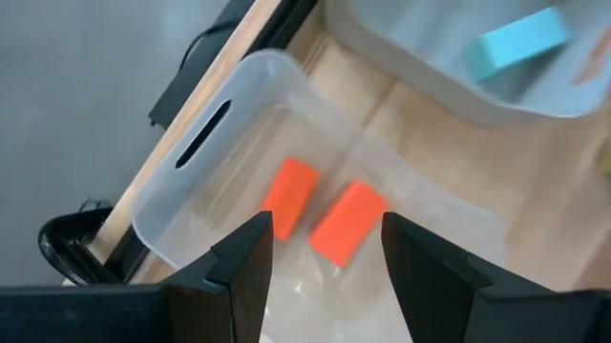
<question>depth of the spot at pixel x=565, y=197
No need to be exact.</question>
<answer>264 millimeters</answer>
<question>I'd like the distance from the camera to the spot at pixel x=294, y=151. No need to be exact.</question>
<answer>262 millimeters</answer>
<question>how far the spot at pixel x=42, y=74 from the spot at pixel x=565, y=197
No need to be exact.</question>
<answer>1547 millimeters</answer>
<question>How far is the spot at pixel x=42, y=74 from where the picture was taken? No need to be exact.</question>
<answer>1141 millimeters</answer>
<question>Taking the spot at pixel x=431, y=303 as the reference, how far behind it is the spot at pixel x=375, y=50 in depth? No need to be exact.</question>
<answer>175 millimeters</answer>
